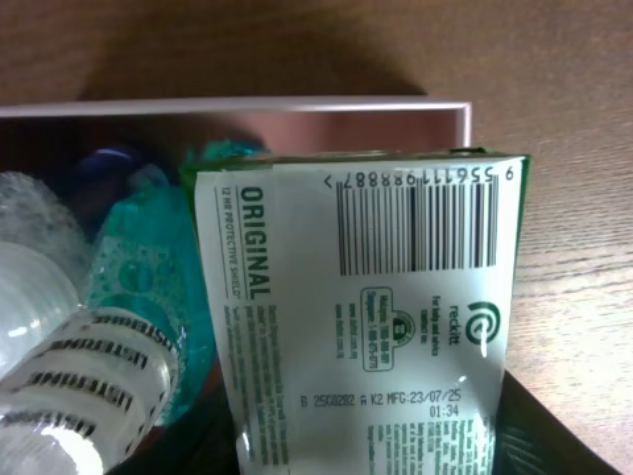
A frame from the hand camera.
Q: I want to know how far the spot at <484, 176> is from the camera. Answer in centimetres. Tell me briefly.
A: It's about 6.0 centimeters away.
Q: At what distance from the camera does the spot at <241, 251> appear (centimetres)? Tell me briefly.
A: About 6.5 centimeters from the camera.
Q: Quick one: depth of the spot at <529, 384> (centimetres)? Tell me briefly.
A: It's about 27.4 centimeters away.
Q: What depth would a depth sensor at the camera report for the spot at <164, 38> (centimetres)? Tell me briefly.
A: Approximately 22.4 centimeters.
Q: Checking: how far is the spot at <452, 312> from my camera right now (centimetres)? Tell me briefly.
A: The spot at <452, 312> sits about 6.5 centimeters away.
Q: Depth reading at the spot at <442, 174> (centimetres)? Tell me briefly.
A: Close to 6.0 centimeters.
Q: From the camera, how far is the spot at <431, 85> (centimetres)? Tell me briefly.
A: Maybe 21.8 centimeters.
